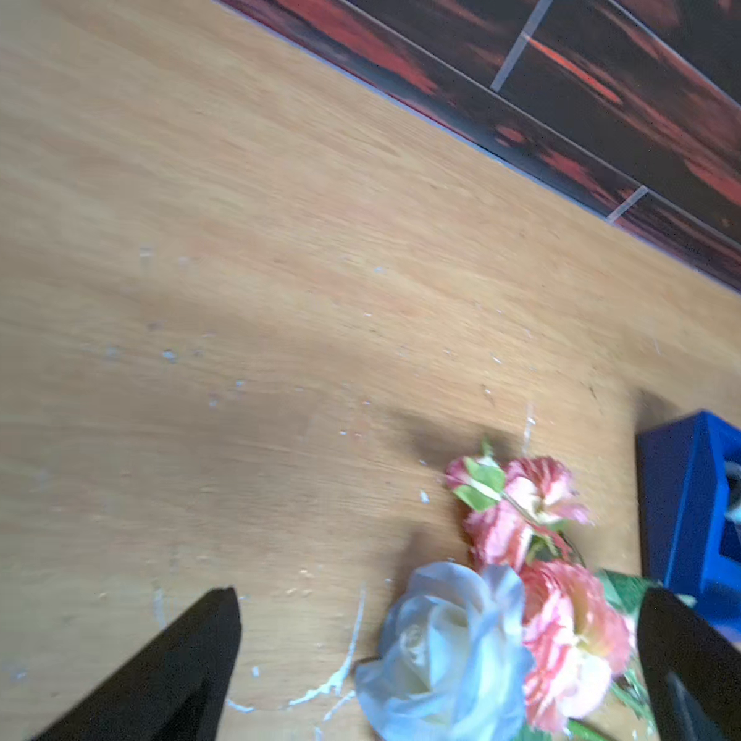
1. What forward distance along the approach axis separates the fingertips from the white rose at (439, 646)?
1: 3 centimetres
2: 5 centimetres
2: 5 centimetres
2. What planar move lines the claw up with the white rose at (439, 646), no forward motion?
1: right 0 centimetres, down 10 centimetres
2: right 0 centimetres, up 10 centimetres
1: right 0 centimetres, down 10 centimetres
